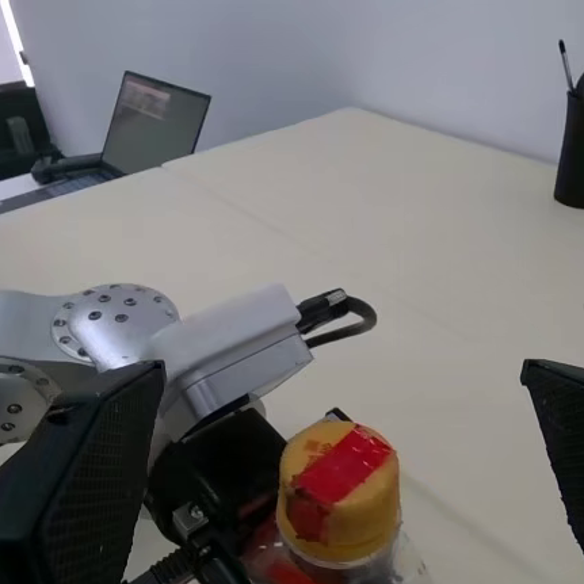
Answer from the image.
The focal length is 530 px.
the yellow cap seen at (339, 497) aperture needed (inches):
1.1
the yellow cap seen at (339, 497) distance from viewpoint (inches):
4.9
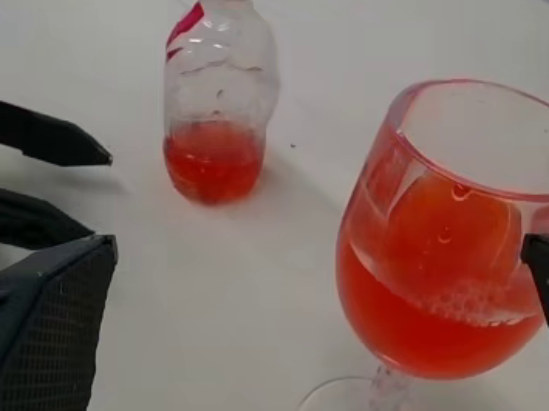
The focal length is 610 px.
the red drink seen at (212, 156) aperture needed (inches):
2.3
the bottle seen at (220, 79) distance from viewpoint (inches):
12.4
